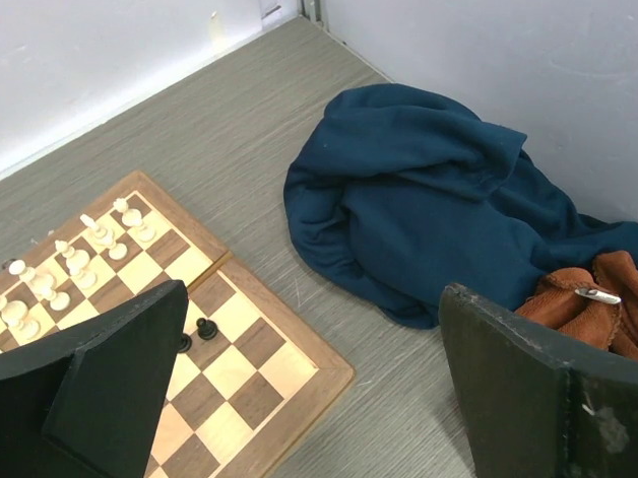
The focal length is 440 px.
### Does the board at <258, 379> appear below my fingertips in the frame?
yes

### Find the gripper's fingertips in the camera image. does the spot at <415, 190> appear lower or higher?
higher

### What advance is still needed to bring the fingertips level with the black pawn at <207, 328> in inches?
3.3 inches

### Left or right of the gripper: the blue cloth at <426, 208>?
right

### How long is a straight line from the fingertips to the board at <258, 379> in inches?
7.9 inches

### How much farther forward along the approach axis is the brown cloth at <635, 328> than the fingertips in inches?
2.8 inches

